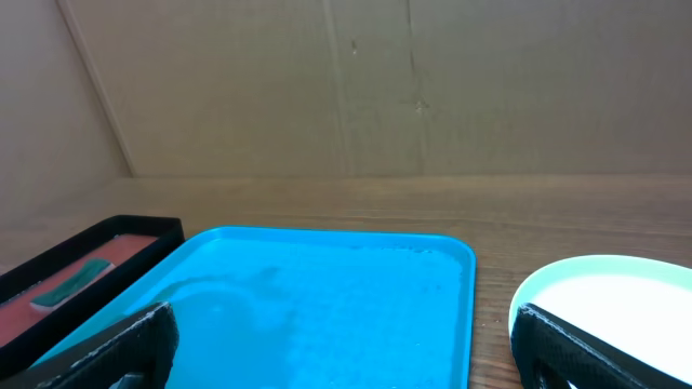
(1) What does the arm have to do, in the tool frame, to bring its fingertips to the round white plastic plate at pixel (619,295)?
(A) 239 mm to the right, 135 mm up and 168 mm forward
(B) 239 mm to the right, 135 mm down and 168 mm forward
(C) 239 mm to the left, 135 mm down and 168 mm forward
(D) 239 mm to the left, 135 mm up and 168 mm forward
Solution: (B) 239 mm to the right, 135 mm down and 168 mm forward
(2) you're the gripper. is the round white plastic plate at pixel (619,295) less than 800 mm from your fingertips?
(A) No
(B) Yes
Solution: (B) Yes
